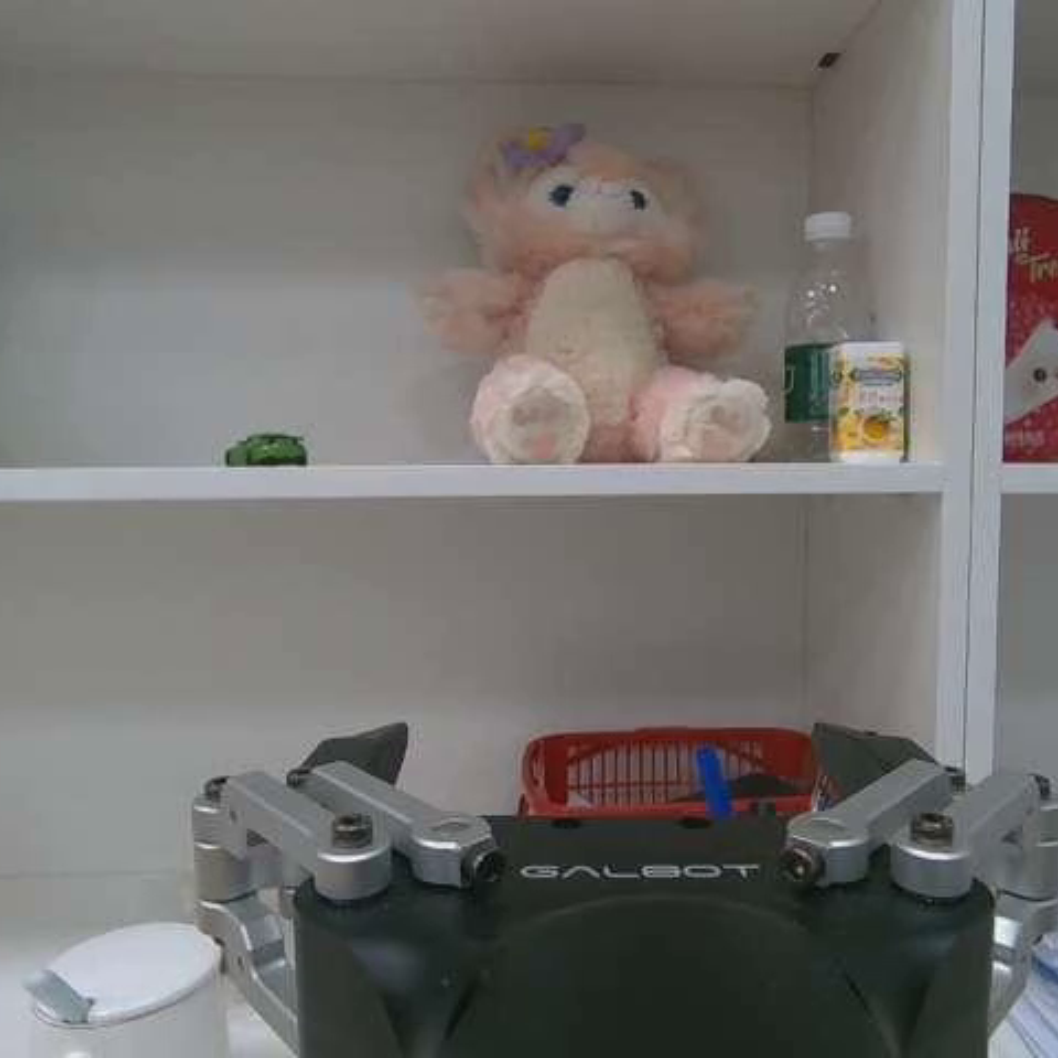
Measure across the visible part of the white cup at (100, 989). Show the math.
Physical size ≈ 9.0 cm
Opposite edges: (27, 989), (223, 989)
Size in the image = 223 − 27 = 196 px
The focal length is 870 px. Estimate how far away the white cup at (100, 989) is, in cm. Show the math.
Depth = focal length × physical size ÷ size in the image = 870 × 9.0 ÷ 196 = 39.9 cm
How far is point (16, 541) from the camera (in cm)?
72.7
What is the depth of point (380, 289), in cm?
73.2
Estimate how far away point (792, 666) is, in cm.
78.3
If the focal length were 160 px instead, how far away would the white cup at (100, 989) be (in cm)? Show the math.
Depth = focal length × physical size ÷ size in the image = 160 × 9.0 ÷ 196 = 7.3 cm
